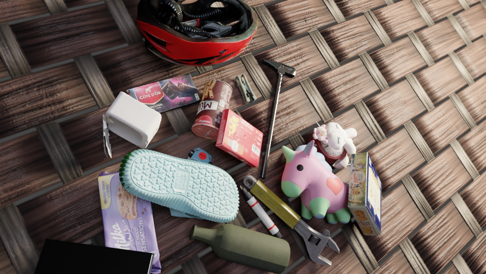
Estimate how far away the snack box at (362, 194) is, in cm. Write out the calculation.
Endpoints: (365, 152), (364, 234)
Real span ≈ 19.5 cm
Apparent span = √((365 - 364)² + (234 - 152)²) = 82 px
Focal length ≈ 350 px
Depth = focal length · real span / apparent span = 350 · 19.5 / 82 = 83.2 cm
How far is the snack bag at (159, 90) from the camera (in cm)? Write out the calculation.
Endpoints: (130, 95), (192, 79)
Real span ≈ 14.8 cm
Apparent span = √((192 - 130)² + (95 - 79)²) = 64 px
Depth = focal length · real span / apparent span = 350 · 14.8 / 64 = 80.9 cm
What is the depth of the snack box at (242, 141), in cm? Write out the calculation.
Endpoints: (224, 109), (258, 166)
Real span ≈ 14.9 cm
Apparent span = √((258 - 224)² + (166 - 109)²) = 66 px
Depth = focal length · real span / apparent span = 350 · 14.9 / 66 = 79.0 cm
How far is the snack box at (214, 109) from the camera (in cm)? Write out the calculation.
Endpoints: (221, 80), (203, 138)
Real span ≈ 13.7 cm
Apparent span = √((221 - 203)² + (138 - 80)²) = 61 px
Depth = focal length · real span / apparent span = 350 · 13.7 / 61 = 78.6 cm
